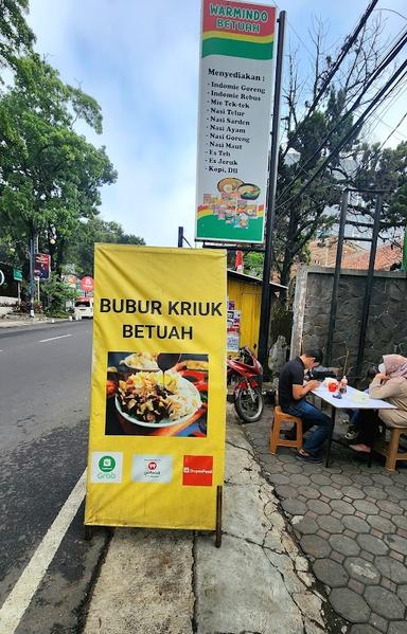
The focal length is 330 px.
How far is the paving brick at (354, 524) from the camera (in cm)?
281.1
